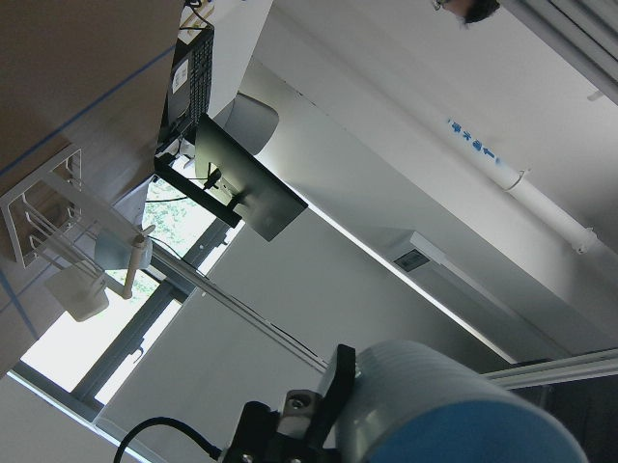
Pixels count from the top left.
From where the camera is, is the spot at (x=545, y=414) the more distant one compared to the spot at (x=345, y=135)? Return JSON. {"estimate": false}
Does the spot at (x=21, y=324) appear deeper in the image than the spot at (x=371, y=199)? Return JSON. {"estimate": false}
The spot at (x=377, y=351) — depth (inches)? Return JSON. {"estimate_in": 7.8}
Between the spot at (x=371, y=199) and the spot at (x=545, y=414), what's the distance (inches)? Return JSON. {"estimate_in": 100.9}
